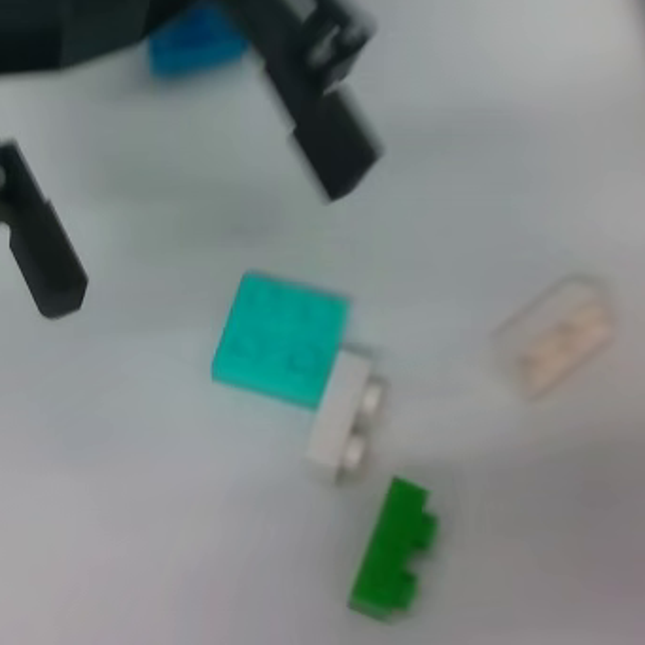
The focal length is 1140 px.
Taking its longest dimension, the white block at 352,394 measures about 33mm.
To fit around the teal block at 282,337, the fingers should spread 30mm.
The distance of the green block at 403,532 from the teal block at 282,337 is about 60mm.
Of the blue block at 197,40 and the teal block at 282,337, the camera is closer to the teal block.
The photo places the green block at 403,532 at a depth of 280mm.
